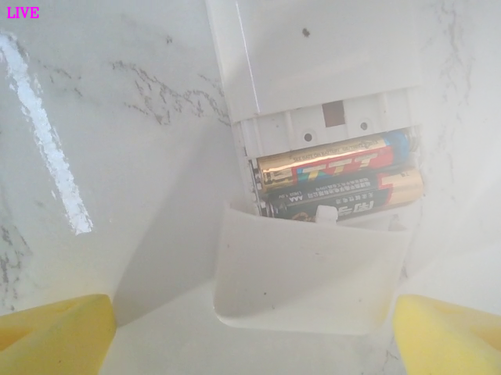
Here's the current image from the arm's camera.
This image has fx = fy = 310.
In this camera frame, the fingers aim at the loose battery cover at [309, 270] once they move up.
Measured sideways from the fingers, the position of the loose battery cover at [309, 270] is 15mm right.
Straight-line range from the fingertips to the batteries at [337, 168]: 49mm.
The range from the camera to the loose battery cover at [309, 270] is 80mm.
